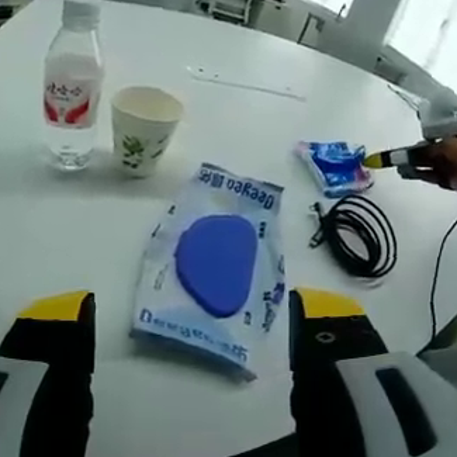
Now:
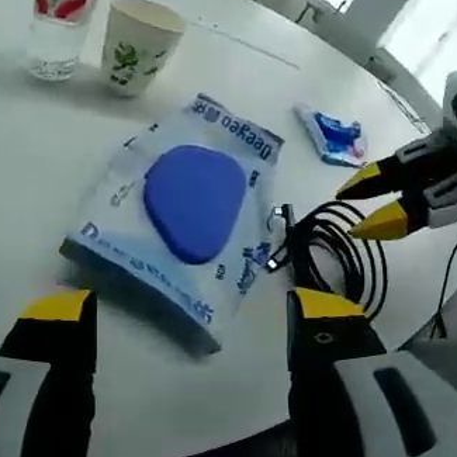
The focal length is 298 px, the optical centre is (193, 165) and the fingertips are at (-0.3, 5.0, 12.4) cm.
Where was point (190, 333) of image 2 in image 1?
[231, 371]
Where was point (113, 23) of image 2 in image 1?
[116, 118]
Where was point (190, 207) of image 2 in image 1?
[211, 271]
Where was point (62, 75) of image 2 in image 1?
[81, 164]
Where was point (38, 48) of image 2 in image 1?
[56, 147]
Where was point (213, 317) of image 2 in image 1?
[247, 354]
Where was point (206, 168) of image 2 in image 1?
[221, 233]
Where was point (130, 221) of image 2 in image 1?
[172, 297]
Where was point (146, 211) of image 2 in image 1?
[182, 285]
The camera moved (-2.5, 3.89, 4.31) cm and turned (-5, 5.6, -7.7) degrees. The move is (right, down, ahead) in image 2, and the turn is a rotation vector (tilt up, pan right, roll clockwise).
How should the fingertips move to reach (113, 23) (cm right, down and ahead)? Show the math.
In image 1: (116, 118)
Lens distortion: too large to triangulate
Estimated depth ≈ 22.2 cm
Right of the camera ≈ -6.7 cm
Down from the camera ≈ -11.9 cm
From the fingertips = (right, down, depth) - fingertips = (-6.7, -11.9, 22.2) - (-0.3, 5.0, 12.4) = (-6.4, -16.9, 9.8) cm
Between the fingers? no
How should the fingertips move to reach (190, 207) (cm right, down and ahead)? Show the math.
In image 1: (211, 271)
Lens distortion: too large to triangulate
Estimated depth ≈ 20.1 cm
Right of the camera = (x - centre x) × depth / focal length = (190 - 193) × 20.1 / 298 = -0.2 cm
Down from the camera = (y - centre y) × depth / focal length = (207 - 165) × 20.1 / 298 = 2.8 cm
From the fingertips = (right, down, depth) - fingertips = (-0.2, 2.8, 20.1) - (-0.3, 5.0, 12.4) = (0.1, -2.2, 7.7) cm
Between the fingers? no
